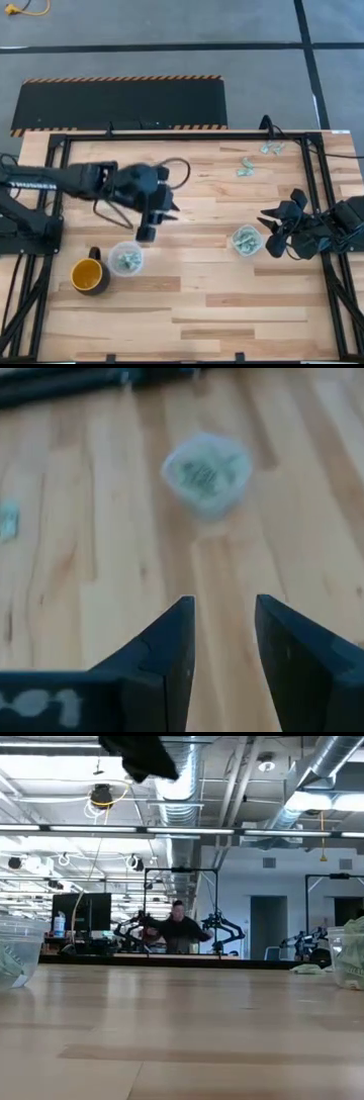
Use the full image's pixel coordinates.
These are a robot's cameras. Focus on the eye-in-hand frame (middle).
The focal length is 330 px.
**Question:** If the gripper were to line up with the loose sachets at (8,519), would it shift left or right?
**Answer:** Going by the photo, left.

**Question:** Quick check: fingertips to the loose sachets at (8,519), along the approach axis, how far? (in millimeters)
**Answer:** That'd be 308 millimeters.

